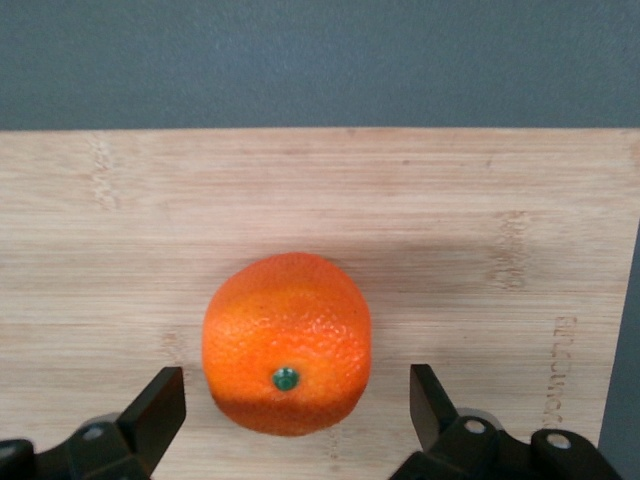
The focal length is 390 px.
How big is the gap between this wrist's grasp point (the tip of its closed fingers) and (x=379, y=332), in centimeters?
4.7

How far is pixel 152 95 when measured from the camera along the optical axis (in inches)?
6.93

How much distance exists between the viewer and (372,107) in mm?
175

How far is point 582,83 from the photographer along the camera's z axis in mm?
170

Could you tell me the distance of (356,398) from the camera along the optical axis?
5.58 inches

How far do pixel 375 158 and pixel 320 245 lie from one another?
4.6cm

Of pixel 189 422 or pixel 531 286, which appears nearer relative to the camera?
pixel 531 286

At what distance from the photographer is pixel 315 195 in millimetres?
173

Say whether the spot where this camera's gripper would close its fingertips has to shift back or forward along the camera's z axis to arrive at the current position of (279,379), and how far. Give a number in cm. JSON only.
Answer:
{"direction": "back", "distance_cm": 3.4}

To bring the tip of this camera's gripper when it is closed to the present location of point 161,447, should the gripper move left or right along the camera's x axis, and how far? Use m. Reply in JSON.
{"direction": "left", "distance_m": 0.044}

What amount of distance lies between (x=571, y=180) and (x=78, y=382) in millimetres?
255

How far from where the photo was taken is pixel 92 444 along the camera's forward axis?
0.10m

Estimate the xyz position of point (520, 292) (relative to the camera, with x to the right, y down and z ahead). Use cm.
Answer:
(9.1, 2.2, 17.8)

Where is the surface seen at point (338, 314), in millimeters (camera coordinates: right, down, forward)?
(5, 25, 136)

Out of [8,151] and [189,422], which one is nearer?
[8,151]

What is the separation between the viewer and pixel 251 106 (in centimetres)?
17.6

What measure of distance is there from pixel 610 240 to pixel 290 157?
0.483 ft

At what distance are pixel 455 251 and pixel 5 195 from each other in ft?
0.68

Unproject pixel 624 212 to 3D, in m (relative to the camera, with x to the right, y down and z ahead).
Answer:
(0.133, -0.014, 0.169)

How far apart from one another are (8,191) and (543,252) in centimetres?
24.6

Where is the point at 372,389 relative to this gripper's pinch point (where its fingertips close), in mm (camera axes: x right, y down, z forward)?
(35, 10, 27)

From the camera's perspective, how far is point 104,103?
0.581ft

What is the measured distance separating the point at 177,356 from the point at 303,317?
0.09m

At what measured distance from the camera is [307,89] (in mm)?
174

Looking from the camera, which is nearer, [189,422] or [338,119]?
[338,119]
